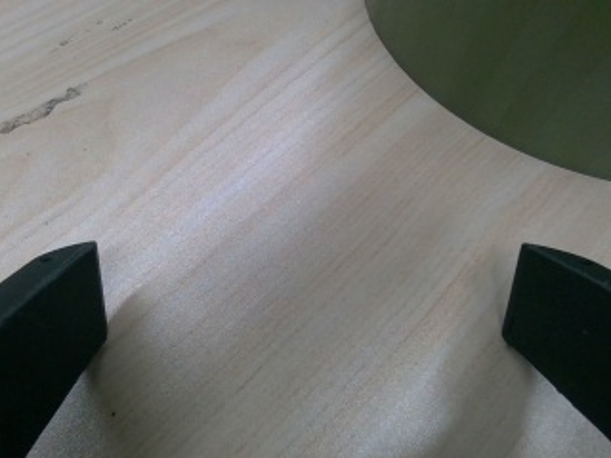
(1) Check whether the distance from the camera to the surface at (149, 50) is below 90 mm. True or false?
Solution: False.
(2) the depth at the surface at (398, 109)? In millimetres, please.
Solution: About 130 mm.
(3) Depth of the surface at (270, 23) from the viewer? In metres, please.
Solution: About 0.144 m.
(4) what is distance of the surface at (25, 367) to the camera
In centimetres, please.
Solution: About 5.7 cm.
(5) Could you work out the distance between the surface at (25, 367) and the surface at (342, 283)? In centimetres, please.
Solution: About 6.8 cm.
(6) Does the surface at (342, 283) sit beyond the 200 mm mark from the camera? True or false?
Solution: False.
